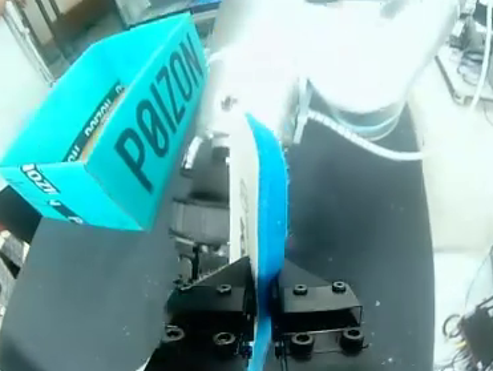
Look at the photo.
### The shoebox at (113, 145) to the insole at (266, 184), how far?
28.3 cm

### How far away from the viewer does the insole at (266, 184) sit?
10.3 cm

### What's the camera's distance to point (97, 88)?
58.5 cm

